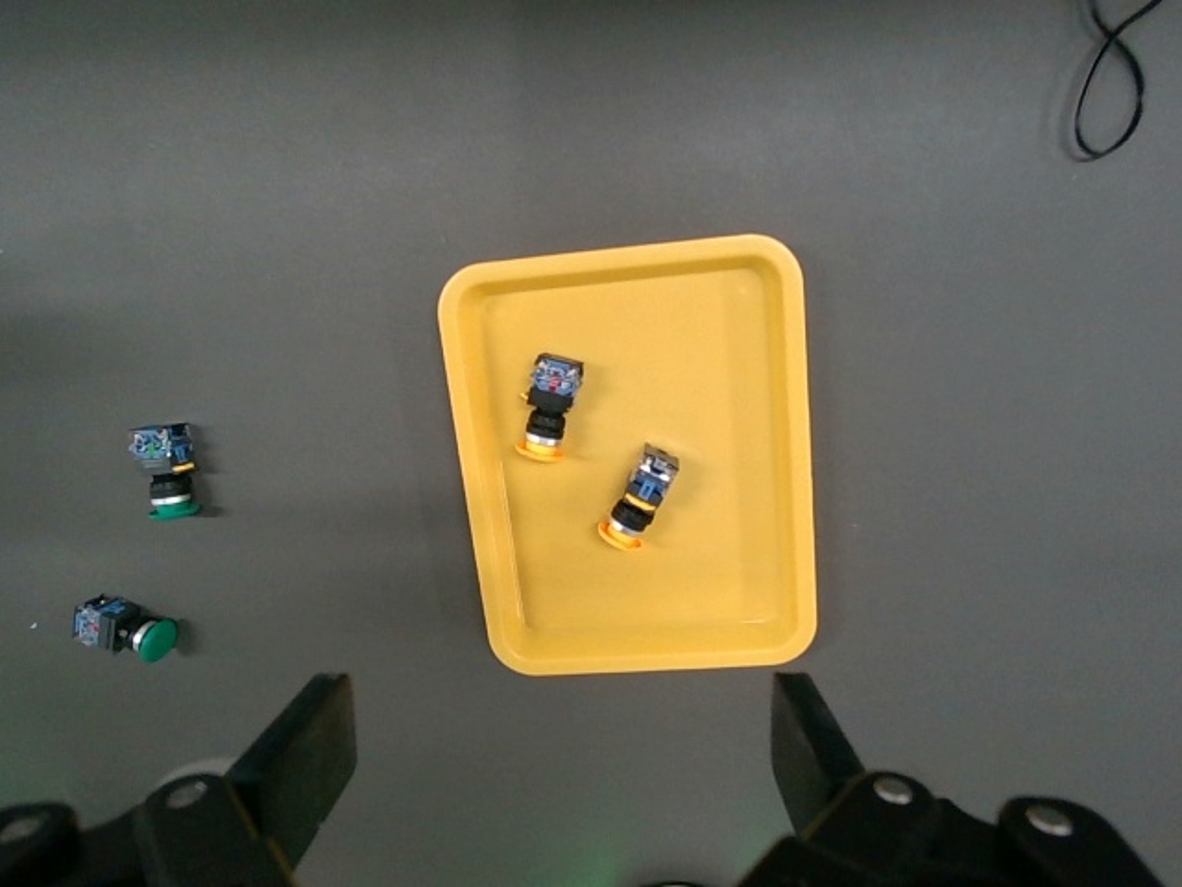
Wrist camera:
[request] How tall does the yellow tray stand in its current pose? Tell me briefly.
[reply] It's 1.1in tall.
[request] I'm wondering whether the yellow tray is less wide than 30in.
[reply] Yes.
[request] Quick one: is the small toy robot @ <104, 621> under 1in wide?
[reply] No.
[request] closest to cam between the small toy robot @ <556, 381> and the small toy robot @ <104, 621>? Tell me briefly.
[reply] The small toy robot @ <556, 381>, it seems.
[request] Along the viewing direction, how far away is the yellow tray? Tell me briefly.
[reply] Roughly 21.4in.
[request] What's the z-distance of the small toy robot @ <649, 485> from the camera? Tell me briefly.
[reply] Depth: 21.2in.
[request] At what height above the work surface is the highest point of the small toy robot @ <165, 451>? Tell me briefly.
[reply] Its top is 1.0in up.
